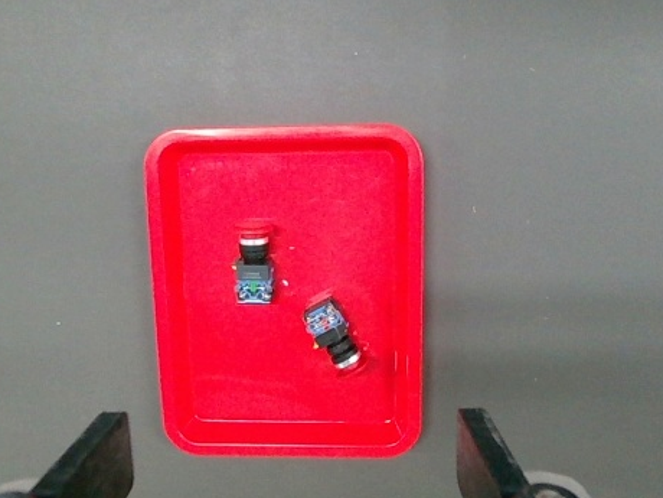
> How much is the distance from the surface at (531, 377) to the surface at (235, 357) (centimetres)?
30.8
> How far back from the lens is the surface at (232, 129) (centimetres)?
54.4
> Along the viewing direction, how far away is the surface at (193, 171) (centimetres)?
55.9
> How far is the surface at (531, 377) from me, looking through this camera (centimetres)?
57.8
